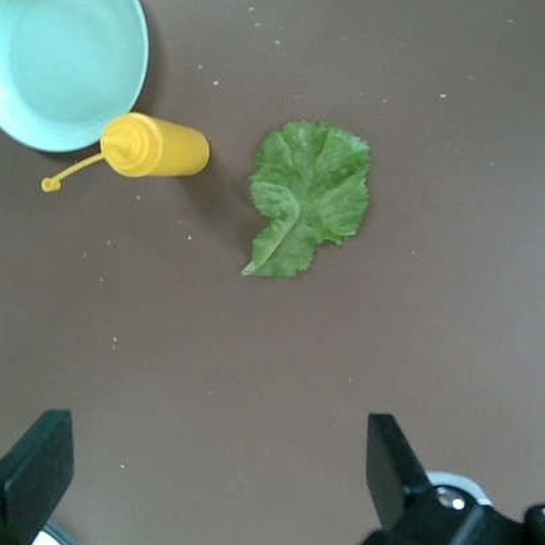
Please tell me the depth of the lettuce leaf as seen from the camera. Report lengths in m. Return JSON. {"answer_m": 0.488}
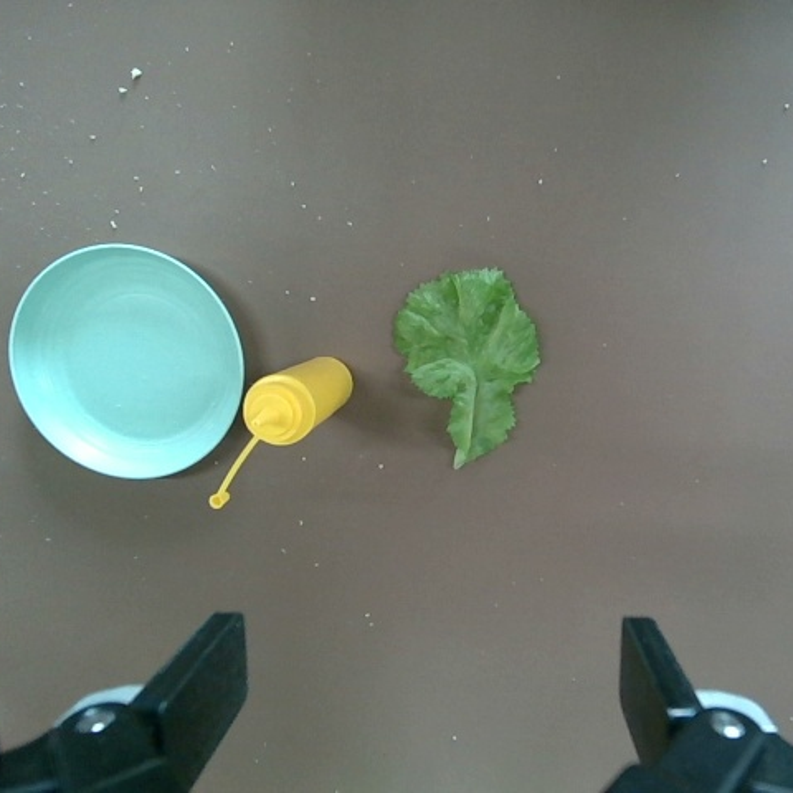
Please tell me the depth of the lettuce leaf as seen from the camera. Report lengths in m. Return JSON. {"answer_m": 0.544}
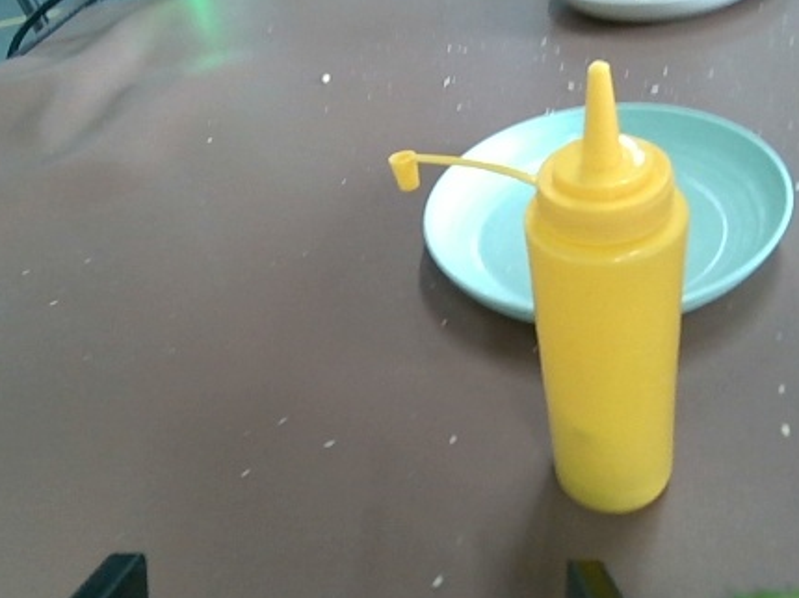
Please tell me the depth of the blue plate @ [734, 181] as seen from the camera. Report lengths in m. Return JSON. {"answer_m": 0.407}
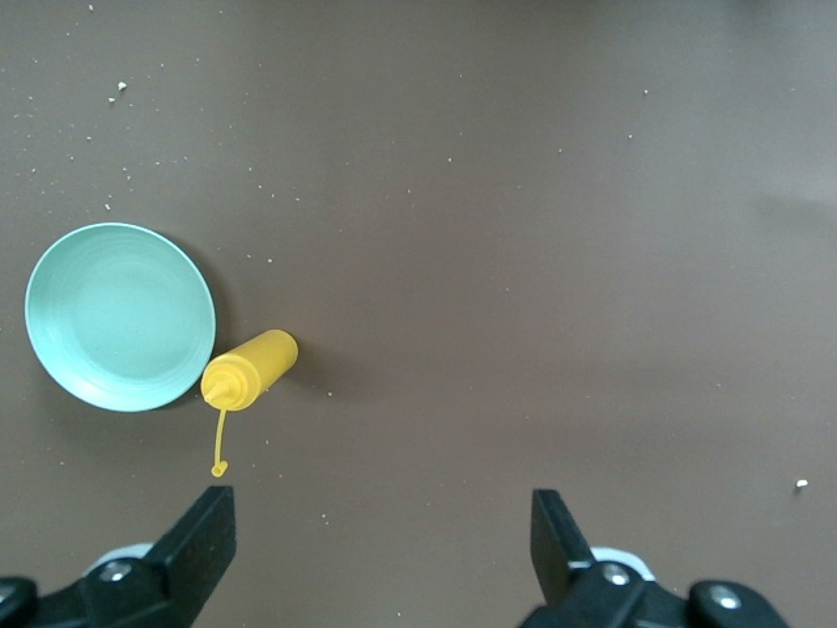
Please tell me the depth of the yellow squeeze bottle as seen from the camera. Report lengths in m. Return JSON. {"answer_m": 0.409}
